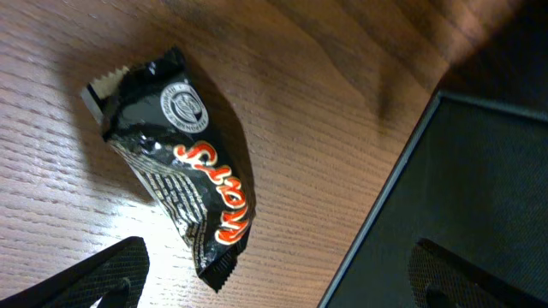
From this vantage point, how far off is the point at (9, 164)? No need to be exact.
around 0.09 meters
Find the depth of the point at (81, 152). No need to be exact.
around 0.09 meters
Estimate depth: the point at (491, 103). No need to be exact.
around 0.11 meters
how far away is the point at (425, 91) from the camera in this shot
No need to be exact.
around 0.13 meters
For this photo, is the point at (172, 203) or the point at (332, 225) closer to the camera?
the point at (172, 203)
